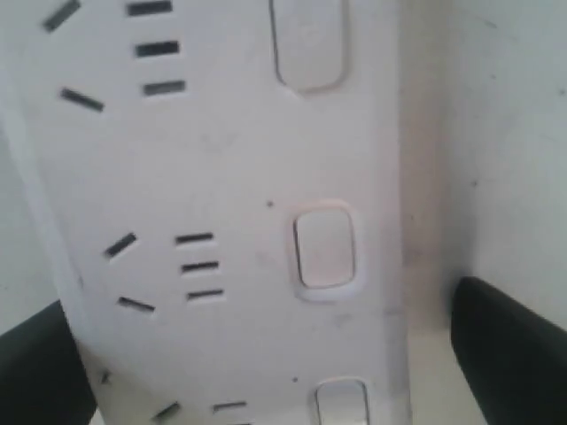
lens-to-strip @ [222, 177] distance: 8.1 cm
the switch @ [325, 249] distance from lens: 8.7 cm
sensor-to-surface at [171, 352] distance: 9.3 cm
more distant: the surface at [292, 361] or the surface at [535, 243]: the surface at [535, 243]
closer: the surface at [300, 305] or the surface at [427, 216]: the surface at [300, 305]
